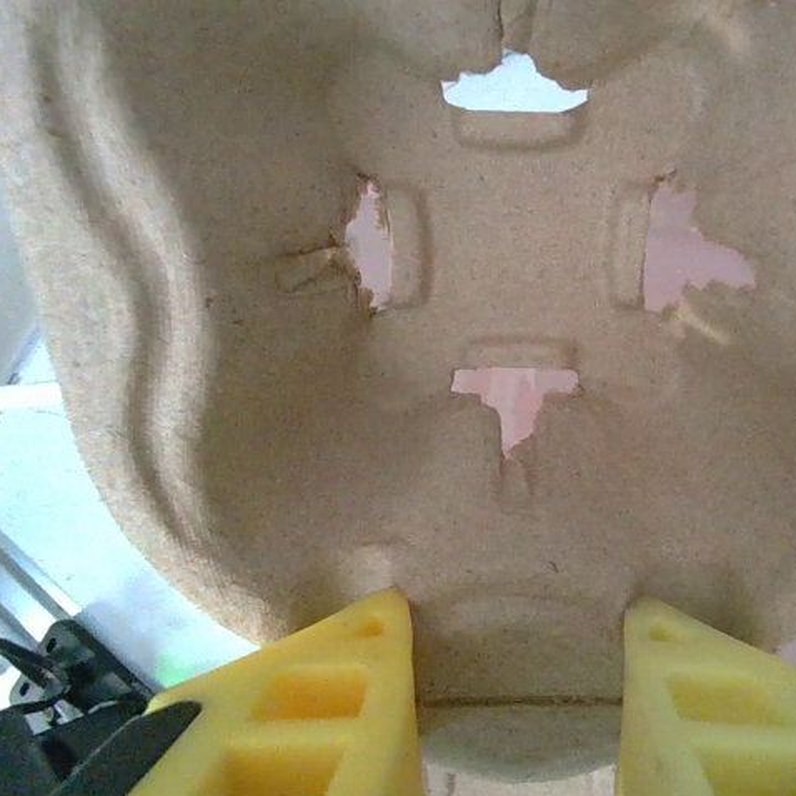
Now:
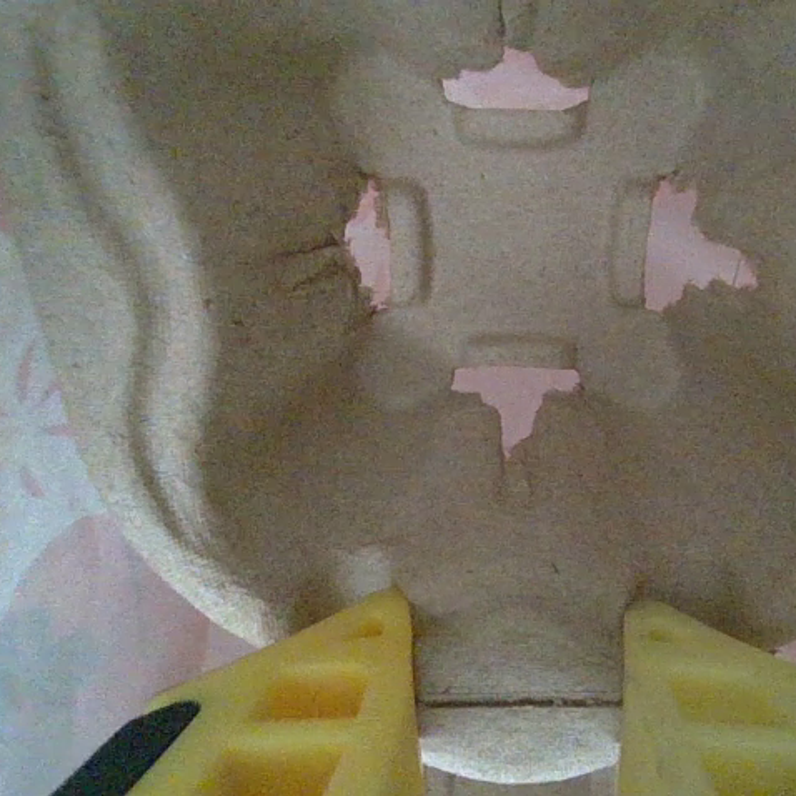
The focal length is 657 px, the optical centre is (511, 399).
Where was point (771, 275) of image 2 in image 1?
moved
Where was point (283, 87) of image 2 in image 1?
moved
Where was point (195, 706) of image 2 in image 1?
on the gripper
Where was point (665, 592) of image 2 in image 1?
moved
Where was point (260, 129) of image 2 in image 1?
moved
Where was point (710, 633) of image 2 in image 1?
on the gripper
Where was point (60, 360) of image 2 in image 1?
moved
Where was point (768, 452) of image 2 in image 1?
moved
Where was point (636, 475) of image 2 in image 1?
moved
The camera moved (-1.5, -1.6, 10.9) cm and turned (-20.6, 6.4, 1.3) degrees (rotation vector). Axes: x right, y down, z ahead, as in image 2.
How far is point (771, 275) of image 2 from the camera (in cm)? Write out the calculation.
Same point in image 1: it moved, so can't triangulate
Depth ~ 8.4 cm
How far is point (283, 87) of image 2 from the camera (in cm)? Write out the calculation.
Same point in image 1: it moved, so can't triangulate
Depth ~ 8.4 cm
